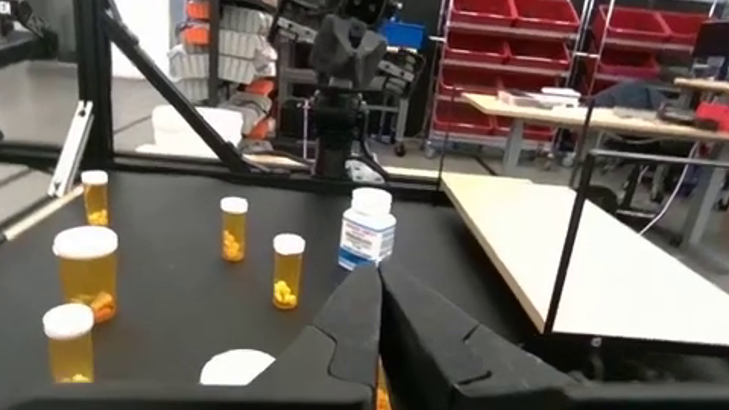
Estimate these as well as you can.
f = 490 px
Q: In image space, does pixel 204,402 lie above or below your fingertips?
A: Pixel 204,402 appears below the fingertips in the camera image.
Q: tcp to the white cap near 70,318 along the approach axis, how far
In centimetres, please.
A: The approach depth from the fingertips to the white cap near 70,318 is about 15.6 centimetres.
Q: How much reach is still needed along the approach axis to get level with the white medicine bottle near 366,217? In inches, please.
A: Ignoring sideways offset, the white medicine bottle near 366,217 is ahead of the fingertips along the gripper's pointing direction by 14.0 inches.
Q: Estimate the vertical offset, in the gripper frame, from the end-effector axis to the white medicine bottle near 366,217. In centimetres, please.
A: The up/down move of the end effector in its own frame that lines it up with the white medicine bottle near 366,217 is 13.7 centimetres down.
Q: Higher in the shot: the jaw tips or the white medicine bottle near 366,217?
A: The white medicine bottle near 366,217 is higher in the shot.
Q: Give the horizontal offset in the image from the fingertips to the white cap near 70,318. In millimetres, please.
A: The arm's lateral step to align the jaws with the white cap near 70,318 is 167 millimetres left.
